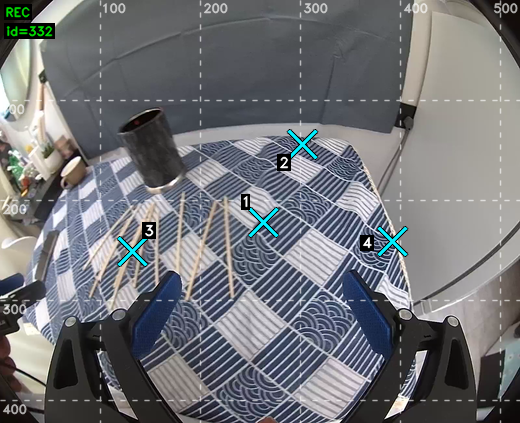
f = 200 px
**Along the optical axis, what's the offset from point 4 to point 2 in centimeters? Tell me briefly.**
18.3cm farther.

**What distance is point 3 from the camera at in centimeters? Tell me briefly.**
Roughly 32.0cm from the viewpoint.

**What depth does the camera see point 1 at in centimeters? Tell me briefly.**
34.3cm.

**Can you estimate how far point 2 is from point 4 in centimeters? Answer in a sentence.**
I'd say 31.6cm.

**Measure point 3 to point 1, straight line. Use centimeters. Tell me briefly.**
Looks like 25.5cm.

